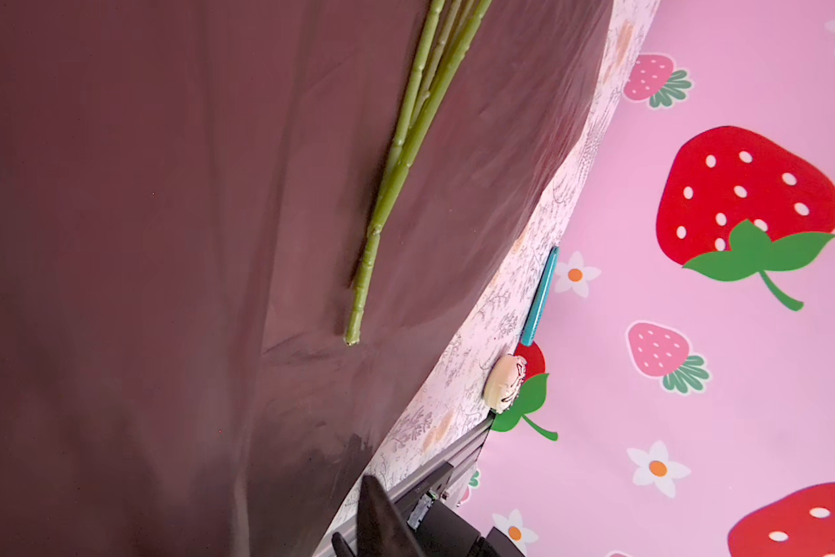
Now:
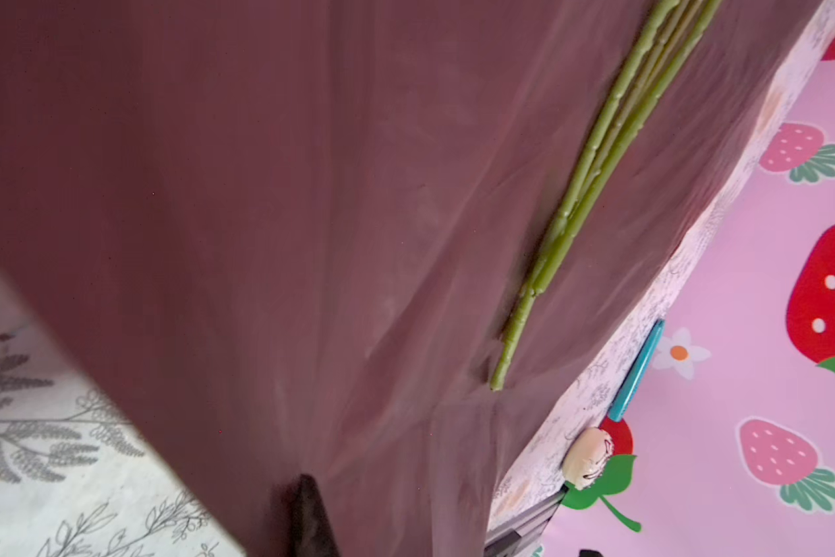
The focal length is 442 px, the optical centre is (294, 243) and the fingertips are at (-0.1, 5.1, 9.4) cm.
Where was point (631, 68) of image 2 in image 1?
out of view
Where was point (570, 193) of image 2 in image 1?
[402, 121]
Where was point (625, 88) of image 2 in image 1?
[443, 2]
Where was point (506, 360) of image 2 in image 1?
[359, 309]
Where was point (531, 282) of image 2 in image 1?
[373, 219]
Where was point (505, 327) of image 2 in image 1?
[354, 272]
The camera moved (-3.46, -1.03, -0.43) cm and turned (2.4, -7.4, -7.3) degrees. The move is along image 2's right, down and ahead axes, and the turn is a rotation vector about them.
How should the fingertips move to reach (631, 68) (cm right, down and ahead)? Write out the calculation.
Same point in image 1: out of view, so can't triangulate
Depth by eye ≈ 16.3 cm
Right of the camera ≈ 12.5 cm
Down from the camera ≈ -6.1 cm
Offset = (right, down, depth) - fingertips = (12.5, -6.1, 16.3) - (-0.1, 5.1, 9.4) = (12.6, -11.2, 6.9) cm
Is that point where the fingertips would close? no
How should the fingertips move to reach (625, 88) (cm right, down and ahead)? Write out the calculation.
Same point in image 1: (443, 2)
Lens distortion: small
With the camera's turn undone = (443, 2) rotated by (-2.4, 7.4, 7.3) degrees = (536, 37)
Parallax in x = 536 - 625 = -89 px
Pixels from centre = 536 - 294 = 242 px
Depth = (focal length * move right - pixels from centre * move ahead) / parallax = (442 * (-3.46) - 242 * (-0.43)) / (-89) = (-1529.32 - (-104.06)) / (-89) = -1425.26 / (-89) = 16.0 cm
Right of the camera ≈ 12.0 cm
Down from the camera ≈ -5.3 cm
Offset = (right, down, depth) - fingertips = (12.0, -5.3, 16.0) - (-0.1, 5.1, 9.4) = (12.1, -10.4, 6.6) cm
Is that point where the fingertips would close? no
